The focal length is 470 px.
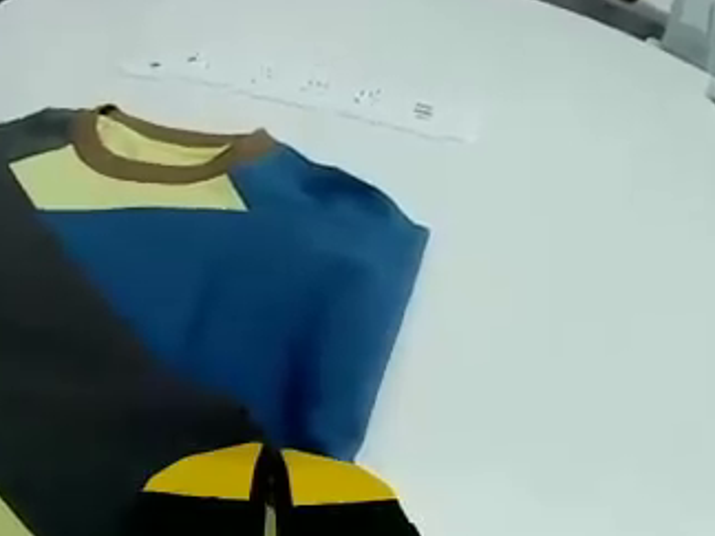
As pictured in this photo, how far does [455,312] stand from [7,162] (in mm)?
283

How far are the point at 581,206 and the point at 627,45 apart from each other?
588mm

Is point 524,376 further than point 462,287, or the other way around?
point 462,287

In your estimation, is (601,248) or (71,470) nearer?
(71,470)

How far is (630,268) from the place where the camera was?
25.3 centimetres

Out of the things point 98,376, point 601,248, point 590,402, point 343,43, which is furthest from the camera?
point 343,43

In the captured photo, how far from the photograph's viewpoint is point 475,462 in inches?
6.51

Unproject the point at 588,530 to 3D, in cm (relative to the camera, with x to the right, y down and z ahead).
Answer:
(9.8, 10.3, 14.8)

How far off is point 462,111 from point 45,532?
368mm

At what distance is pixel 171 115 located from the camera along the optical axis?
293 millimetres

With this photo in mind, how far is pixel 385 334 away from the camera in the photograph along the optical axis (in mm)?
186

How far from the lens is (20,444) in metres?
0.13

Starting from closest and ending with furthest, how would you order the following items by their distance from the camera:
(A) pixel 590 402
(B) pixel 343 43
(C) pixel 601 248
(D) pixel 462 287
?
(A) pixel 590 402 < (D) pixel 462 287 < (C) pixel 601 248 < (B) pixel 343 43

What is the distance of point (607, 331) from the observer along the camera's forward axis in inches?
8.54

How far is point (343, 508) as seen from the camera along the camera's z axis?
0.277ft

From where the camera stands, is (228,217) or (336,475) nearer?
(336,475)

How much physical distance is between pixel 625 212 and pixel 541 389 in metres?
0.17

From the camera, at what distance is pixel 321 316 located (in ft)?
0.61

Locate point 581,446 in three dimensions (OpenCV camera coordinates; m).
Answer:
(0.099, 0.076, 0.173)

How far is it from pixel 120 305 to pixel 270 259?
70 mm

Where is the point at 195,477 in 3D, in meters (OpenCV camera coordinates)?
(-0.033, 0.047, 0.090)

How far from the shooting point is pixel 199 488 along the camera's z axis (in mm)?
86

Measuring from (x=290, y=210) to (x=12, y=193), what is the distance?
167 mm
